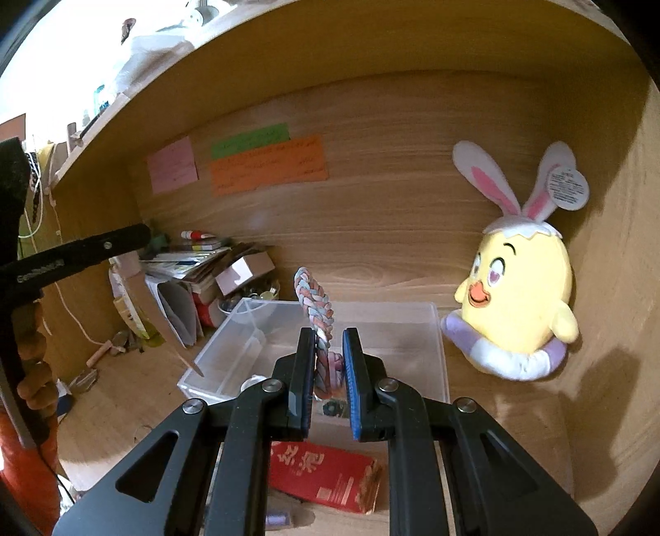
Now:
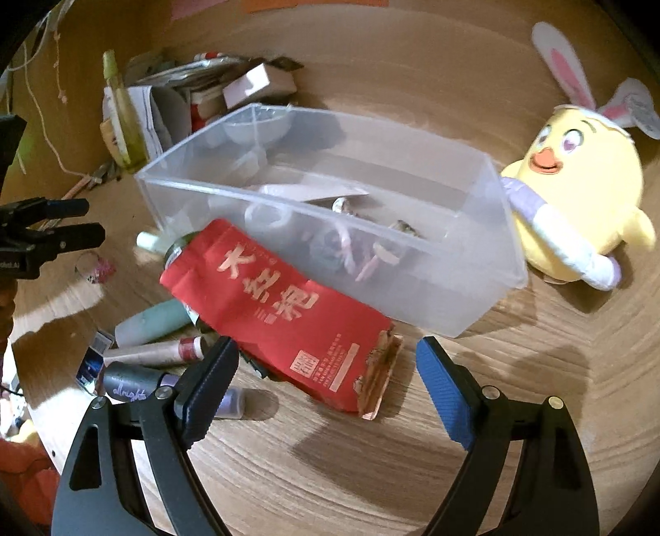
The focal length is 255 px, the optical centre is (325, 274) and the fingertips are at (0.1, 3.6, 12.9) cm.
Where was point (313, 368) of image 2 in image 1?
[329, 495]
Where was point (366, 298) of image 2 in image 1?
[353, 448]
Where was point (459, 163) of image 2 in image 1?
[412, 316]
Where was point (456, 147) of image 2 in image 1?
[408, 305]
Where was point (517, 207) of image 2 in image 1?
[457, 347]
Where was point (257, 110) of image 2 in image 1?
[249, 304]
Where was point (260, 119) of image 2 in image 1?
[253, 308]
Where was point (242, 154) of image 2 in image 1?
[246, 338]
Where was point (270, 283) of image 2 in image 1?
[294, 453]
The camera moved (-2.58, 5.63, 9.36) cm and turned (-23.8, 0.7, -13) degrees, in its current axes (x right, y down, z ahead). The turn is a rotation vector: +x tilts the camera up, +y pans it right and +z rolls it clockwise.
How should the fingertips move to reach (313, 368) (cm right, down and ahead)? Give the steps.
In image 1: (329, 495)
Lens distortion: too large to triangulate
Estimated depth: about 11.4 cm
Right of the camera: about -0.6 cm
Down from the camera: about 4.4 cm
From the fingertips = (right, down, depth) - fingertips = (-0.6, 4.4, 11.4) - (0.1, 3.6, 12.9) = (-0.7, 0.8, -1.5) cm
Between the fingers? yes
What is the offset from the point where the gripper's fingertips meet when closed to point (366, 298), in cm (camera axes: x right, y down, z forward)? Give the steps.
In image 1: (353, 448)
Lens distortion: large, but it has little effect on this depth
Without the rotation = (353, 448) rotated by (23.8, -0.7, 13) degrees = (323, 323)
Disparity in x = 323 - 366 = -43 px
Pixels from centre = 323 - 325 = -2 px
Depth = (focal length * move right - pixels from centre * move ahead) / disparity = (255 * (-2.58) - (-2) * 9.36) / (-43) = (-657.9 - (-18.72)) / (-43) = -639.18 / (-43) = 14.9 cm
Right of the camera = (x - centre x) * depth / focal length = (366 - 325) * 14.9 / 255 = 2.4 cm
Down from the camera = (y - centre y) * depth / focal length = (298 - 274) * 14.9 / 255 = 1.4 cm
From the fingertips = (right, down, depth) - fingertips = (2.4, 1.4, 14.9) - (0.1, 3.6, 12.9) = (2.3, -2.2, 2.0) cm
Between the fingers? no
